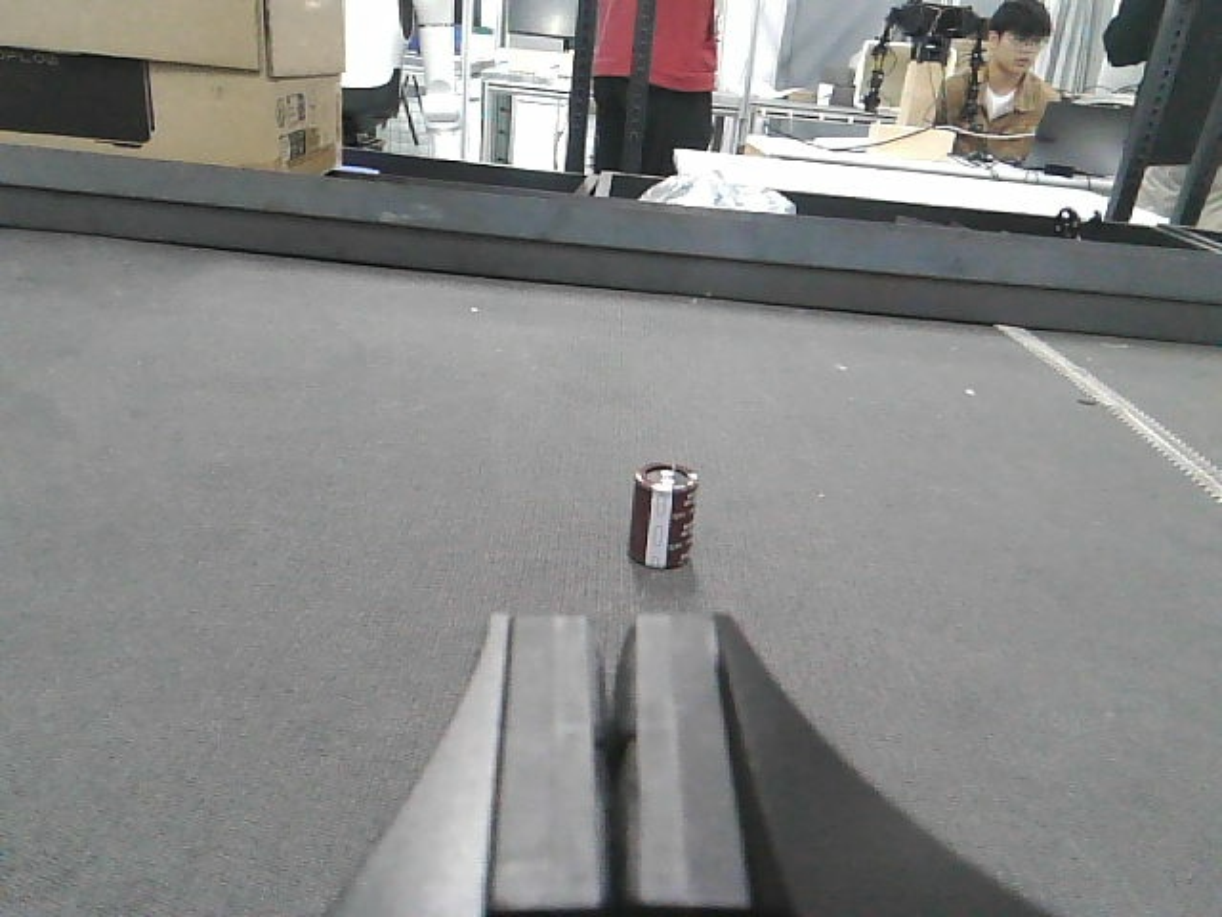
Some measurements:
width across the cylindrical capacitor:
2.7 centimetres
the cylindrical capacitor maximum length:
4.8 centimetres
